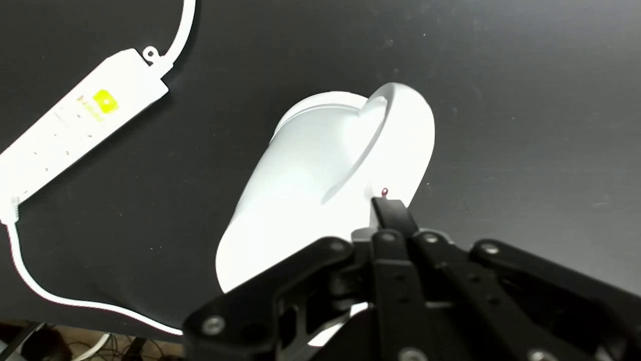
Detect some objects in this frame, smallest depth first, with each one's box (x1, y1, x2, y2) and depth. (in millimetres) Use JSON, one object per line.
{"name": "white plastic pitcher", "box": [216, 83, 435, 292], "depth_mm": 222}
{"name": "white power strip", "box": [0, 49, 168, 203], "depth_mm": 340}

